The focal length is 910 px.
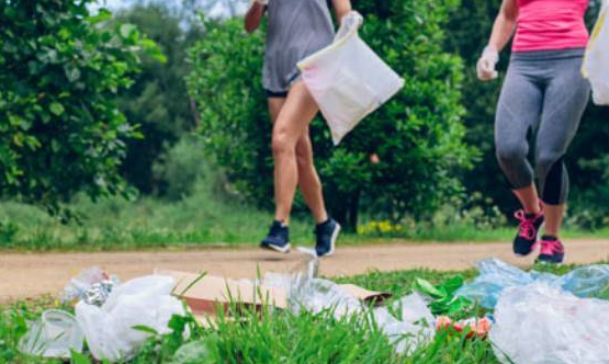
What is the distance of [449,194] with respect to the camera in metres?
11.2

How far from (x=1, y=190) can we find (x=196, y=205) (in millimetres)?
15829

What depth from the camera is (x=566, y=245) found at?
1000cm

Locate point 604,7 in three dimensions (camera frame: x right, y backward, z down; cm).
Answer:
(171, -515, -100)

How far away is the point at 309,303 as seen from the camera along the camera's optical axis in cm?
331

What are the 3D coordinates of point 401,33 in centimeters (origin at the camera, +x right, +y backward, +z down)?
(109, -1023, -168)

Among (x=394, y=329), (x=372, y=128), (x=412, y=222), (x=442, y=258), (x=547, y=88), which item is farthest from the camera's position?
(x=412, y=222)

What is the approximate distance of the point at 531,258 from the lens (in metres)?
6.79

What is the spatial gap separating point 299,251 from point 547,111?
7.28 feet

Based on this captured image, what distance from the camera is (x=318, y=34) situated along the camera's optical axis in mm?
6211

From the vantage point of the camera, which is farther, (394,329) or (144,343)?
(394,329)

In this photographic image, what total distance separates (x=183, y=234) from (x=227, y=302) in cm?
624

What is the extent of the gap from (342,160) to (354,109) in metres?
4.26

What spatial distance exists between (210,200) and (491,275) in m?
20.2

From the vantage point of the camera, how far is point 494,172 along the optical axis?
26567 millimetres

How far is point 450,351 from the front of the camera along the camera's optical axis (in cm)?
284

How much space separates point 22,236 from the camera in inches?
325

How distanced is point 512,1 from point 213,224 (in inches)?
531

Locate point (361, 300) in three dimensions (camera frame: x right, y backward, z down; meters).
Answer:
(0.21, -3.39, 0.44)

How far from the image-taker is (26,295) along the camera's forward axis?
4.04 meters

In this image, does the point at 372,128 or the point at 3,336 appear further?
the point at 372,128

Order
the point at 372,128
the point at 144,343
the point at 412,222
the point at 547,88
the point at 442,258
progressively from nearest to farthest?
1. the point at 144,343
2. the point at 547,88
3. the point at 442,258
4. the point at 372,128
5. the point at 412,222
